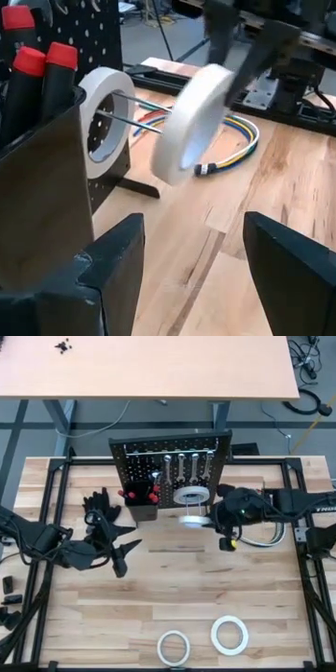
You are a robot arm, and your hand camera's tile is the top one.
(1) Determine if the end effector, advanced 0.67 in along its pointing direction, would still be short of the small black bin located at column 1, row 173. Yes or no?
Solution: Yes
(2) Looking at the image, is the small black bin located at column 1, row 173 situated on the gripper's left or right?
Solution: left
